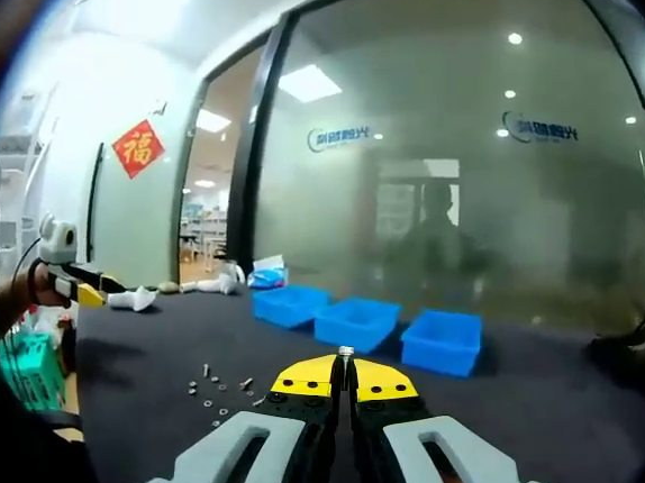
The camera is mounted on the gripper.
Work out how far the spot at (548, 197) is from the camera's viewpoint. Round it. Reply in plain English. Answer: The camera sees the spot at (548, 197) at a depth of 37 cm.
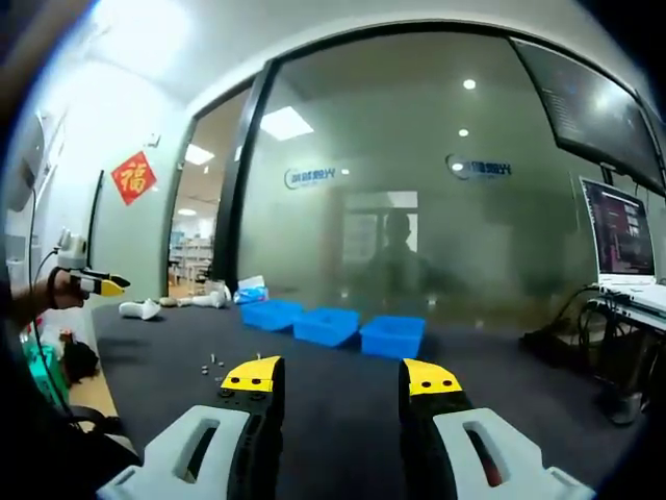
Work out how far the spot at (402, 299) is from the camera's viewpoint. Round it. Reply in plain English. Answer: The camera sees the spot at (402, 299) at a depth of 68 cm.
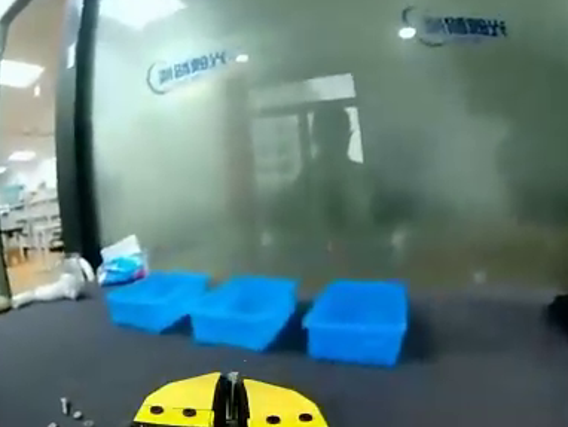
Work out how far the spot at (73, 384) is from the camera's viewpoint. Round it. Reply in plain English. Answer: The camera sees the spot at (73, 384) at a depth of 26 cm.
